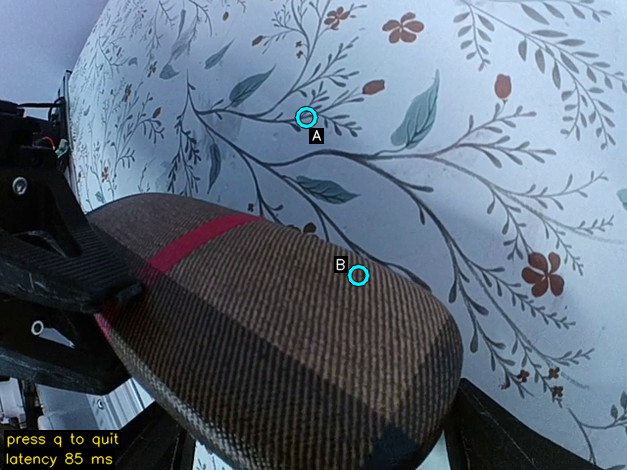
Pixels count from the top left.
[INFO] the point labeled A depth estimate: 5.4 in
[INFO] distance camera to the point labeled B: 3.1 in
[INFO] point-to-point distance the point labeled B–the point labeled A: 3.4 in
